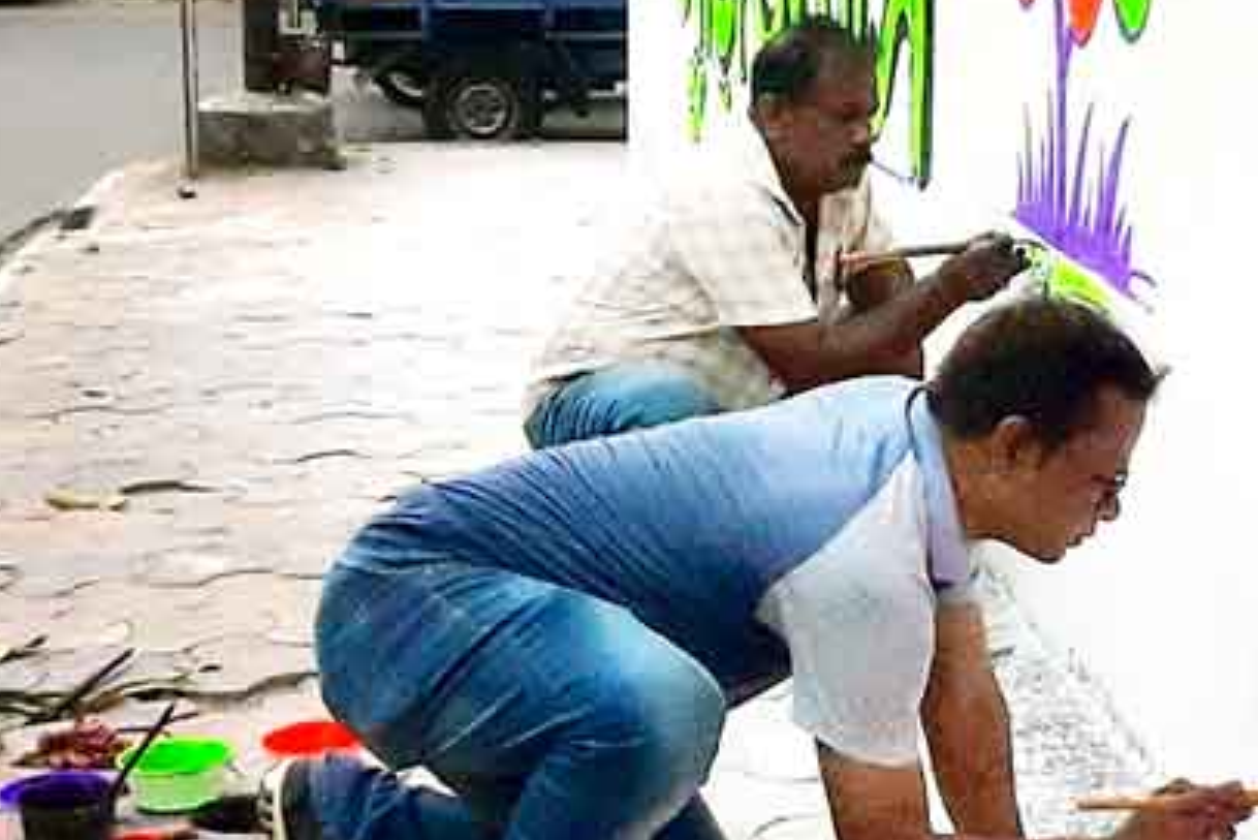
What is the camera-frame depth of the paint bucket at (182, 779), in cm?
371.3
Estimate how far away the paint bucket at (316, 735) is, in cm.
383.0
